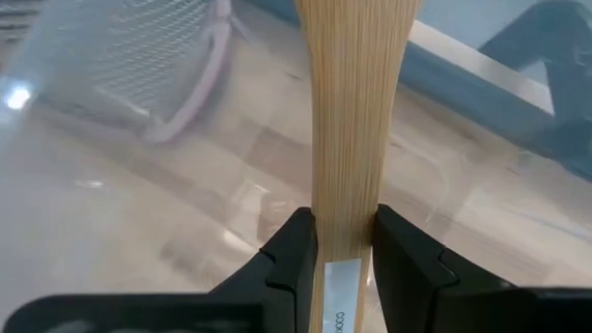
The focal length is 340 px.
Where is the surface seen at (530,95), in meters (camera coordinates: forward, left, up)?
(0.194, -0.143, 0.043)

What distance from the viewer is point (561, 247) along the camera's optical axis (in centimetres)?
20.7

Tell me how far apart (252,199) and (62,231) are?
0.134m

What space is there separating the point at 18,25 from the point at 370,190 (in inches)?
11.34

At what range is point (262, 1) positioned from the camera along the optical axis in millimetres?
228

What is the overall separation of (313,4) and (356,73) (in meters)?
0.019

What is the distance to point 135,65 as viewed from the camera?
23.7 cm

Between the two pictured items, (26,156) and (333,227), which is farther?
(26,156)

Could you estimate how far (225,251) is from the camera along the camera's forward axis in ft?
0.747

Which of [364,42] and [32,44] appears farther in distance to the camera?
[32,44]

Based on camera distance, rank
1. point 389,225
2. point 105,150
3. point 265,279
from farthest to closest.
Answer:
point 105,150 > point 389,225 > point 265,279

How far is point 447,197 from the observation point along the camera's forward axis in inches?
8.45

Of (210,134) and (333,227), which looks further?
(210,134)

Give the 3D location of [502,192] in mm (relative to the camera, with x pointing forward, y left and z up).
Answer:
(211, -135, -17)

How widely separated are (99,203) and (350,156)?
0.212 m

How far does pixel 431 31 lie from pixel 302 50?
0.287 ft

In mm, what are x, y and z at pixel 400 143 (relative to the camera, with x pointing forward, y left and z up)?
(219, -70, 15)

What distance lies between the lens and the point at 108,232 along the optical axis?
235 millimetres

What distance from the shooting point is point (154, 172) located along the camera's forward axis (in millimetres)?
234

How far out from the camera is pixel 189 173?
0.232 metres

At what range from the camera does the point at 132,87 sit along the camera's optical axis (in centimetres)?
23.7

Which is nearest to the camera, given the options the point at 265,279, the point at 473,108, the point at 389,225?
the point at 265,279

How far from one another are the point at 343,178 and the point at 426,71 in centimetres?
15.0
